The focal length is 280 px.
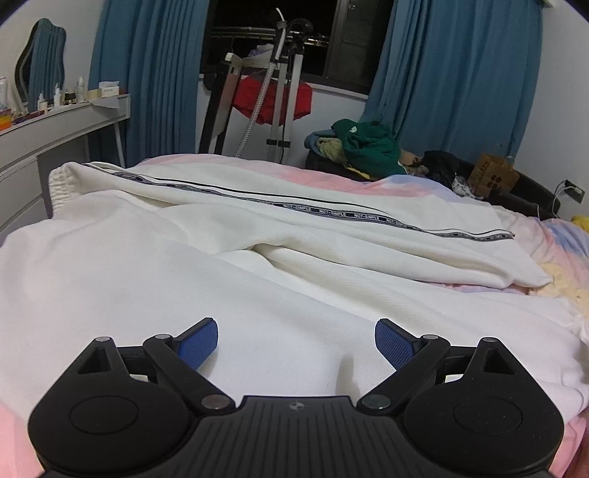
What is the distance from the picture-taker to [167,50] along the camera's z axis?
1.236m

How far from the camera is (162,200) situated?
1.093 ft

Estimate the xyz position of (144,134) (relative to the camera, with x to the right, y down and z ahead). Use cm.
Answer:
(-104.5, -84.1, 151.7)

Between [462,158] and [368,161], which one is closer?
[368,161]

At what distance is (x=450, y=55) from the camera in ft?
4.231

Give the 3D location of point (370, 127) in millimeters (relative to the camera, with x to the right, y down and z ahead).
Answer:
(399, -751, 1418)

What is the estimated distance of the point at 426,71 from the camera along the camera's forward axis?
1.387 meters

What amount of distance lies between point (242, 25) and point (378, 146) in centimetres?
154.1

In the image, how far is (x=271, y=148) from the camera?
52.79 inches

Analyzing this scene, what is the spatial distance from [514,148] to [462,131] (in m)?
0.579

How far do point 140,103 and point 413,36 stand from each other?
6.034ft

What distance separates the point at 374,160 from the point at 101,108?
1527 mm

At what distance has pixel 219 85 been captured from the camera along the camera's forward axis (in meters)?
0.851

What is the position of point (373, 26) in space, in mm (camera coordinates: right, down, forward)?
(513, -1634, 1385)

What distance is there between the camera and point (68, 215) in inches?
10.31

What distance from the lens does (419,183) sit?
63.9cm

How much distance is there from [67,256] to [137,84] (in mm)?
1812

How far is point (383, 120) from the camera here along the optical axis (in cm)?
159.9

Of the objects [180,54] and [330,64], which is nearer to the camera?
[180,54]

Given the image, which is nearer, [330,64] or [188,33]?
[188,33]

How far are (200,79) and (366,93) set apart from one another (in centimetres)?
110.6
